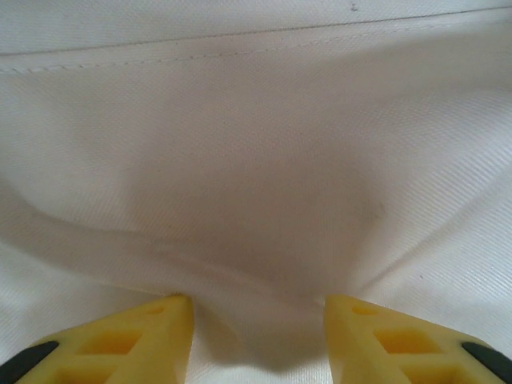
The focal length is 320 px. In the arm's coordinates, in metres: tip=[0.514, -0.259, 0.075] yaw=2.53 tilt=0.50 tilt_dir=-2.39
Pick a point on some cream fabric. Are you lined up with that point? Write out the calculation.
Cream fabric: pixel (257, 174)
Where the gripper would land: (256, 301)
Offset right in the image: about -0.001 m
Offset up in the image: about 0.040 m
Image right, in the arm's axes = (cos(yaw), sin(yaw)) = (cos(2.53), sin(2.53)) = (-0.819, 0.574)
Image up, in the arm's axes = (-sin(yaw), cos(yaw)) = (-0.574, -0.819)
Move = offset right * image right + offset up * image up = -0.001 * (-0.819, 0.574) + 0.040 * (-0.574, -0.819) = (-0.022, -0.033) m
Target = tip + move = (0.514, -0.259) + (-0.022, -0.033) = (0.492, -0.292) m
Length of the move = sqrt((-0.022)^2 + (-0.033)^2) = 0.040 m
Lined up (within 0.02 m)? 0.040 >= 0.02, so no
